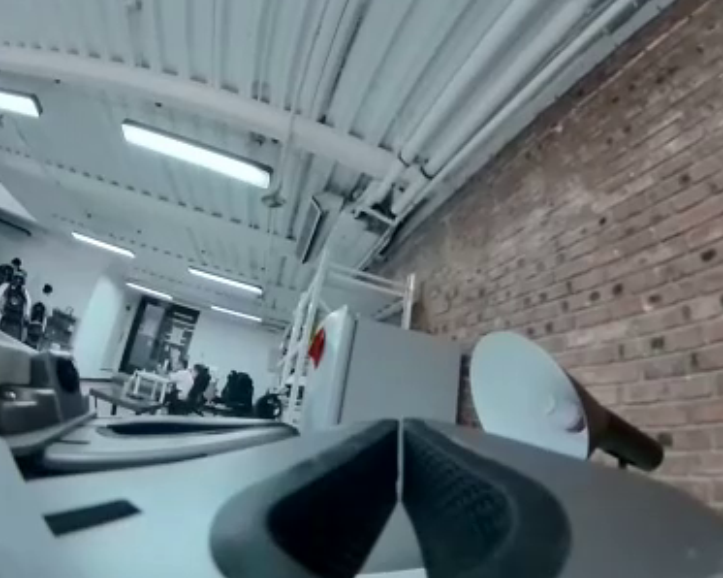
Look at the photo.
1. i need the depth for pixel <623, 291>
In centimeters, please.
62 cm.
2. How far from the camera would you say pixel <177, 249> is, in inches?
156 in.
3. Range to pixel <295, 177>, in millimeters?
2330 mm.
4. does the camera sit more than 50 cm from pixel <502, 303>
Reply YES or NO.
YES.
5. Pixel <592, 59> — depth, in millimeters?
803 mm.
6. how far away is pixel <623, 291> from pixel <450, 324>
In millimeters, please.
848 mm.
